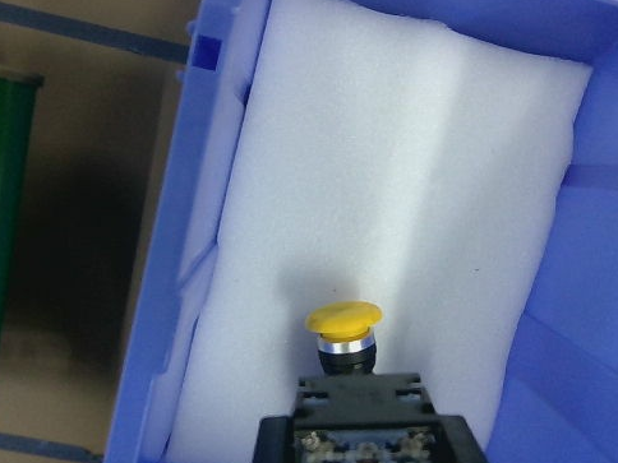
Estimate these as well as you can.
How long is the yellow button physically?
=> I make the yellow button about 0.037 metres.
